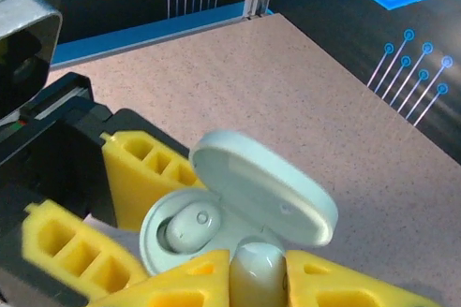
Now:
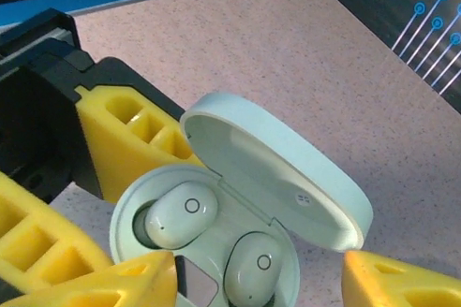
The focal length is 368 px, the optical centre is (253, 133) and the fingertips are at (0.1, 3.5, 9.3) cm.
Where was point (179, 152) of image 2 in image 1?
[184, 179]
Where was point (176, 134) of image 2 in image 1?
[181, 165]
